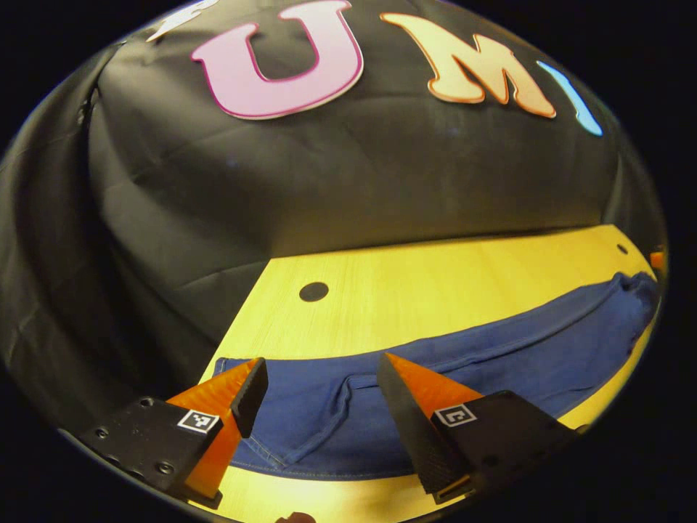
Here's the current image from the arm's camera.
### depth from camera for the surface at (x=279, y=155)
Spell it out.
thirty-eight centimetres

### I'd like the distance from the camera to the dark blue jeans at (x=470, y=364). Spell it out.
twenty-two centimetres

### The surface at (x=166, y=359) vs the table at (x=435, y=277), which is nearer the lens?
the table at (x=435, y=277)

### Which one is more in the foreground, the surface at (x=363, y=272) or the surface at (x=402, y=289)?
the surface at (x=402, y=289)

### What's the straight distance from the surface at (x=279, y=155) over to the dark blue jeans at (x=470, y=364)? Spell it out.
forty-seven centimetres

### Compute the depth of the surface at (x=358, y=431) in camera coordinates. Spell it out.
seventeen centimetres

